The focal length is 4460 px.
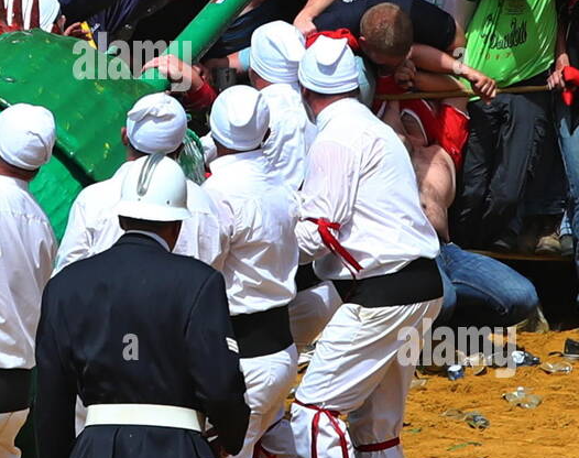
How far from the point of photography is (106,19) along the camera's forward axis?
20.1 meters

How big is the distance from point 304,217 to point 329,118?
44 centimetres

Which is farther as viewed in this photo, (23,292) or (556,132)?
(556,132)

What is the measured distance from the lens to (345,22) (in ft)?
67.6

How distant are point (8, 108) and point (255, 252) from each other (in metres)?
0.99

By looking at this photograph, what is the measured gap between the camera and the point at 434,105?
2203cm

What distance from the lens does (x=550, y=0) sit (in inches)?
879

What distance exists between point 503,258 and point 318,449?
7342 millimetres

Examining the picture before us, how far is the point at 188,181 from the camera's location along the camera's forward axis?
48.7ft

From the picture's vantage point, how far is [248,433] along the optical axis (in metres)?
15.3

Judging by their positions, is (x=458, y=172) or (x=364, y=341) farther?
(x=458, y=172)

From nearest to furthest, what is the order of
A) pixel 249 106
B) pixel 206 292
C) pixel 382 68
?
pixel 206 292 < pixel 249 106 < pixel 382 68

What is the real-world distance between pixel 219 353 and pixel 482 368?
9.44 metres

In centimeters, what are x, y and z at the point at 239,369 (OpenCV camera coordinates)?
(-15, 41, 1292)

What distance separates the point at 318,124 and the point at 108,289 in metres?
3.82

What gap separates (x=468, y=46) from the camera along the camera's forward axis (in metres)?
22.4

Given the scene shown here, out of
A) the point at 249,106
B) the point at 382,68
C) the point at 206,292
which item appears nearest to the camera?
the point at 206,292

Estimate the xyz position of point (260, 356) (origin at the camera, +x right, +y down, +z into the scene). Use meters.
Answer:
(-0.10, 0.44, 15.43)

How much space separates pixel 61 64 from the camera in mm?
16392

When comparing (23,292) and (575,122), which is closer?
(23,292)

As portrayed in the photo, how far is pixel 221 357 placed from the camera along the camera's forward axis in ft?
41.9

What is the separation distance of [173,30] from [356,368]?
5.45 m

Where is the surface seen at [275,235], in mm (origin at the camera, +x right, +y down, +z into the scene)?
(-47, 21, 15373)
